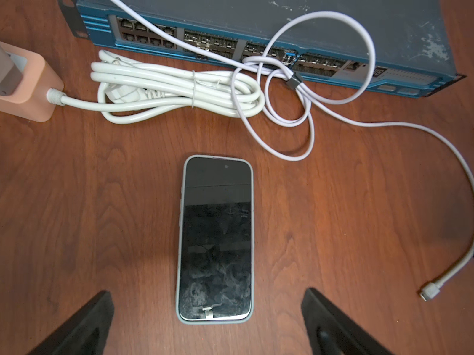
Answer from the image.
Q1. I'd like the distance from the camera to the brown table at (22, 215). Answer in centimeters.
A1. Around 18.1 centimeters.

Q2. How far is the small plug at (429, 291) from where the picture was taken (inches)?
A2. Roughly 9.1 inches from the viewpoint.

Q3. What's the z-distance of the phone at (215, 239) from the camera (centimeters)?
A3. Depth: 19.5 centimeters.

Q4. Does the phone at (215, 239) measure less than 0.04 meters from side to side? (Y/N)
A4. N

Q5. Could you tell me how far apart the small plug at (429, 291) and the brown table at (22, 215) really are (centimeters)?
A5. Around 43.8 centimeters, point to point.

